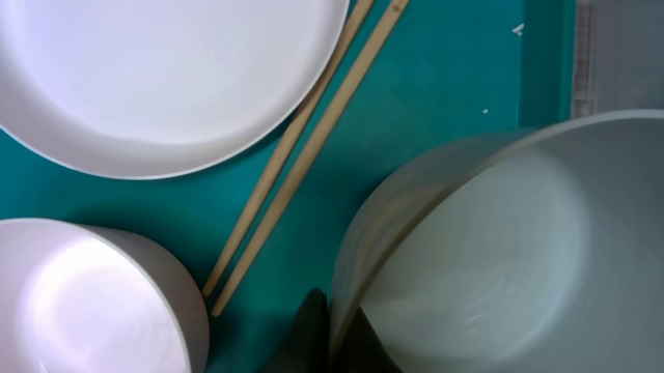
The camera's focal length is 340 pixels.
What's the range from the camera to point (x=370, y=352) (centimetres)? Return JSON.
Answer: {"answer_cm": 6}
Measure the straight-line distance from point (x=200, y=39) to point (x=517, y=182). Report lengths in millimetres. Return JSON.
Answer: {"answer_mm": 155}
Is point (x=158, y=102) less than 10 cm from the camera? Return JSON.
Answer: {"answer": false}
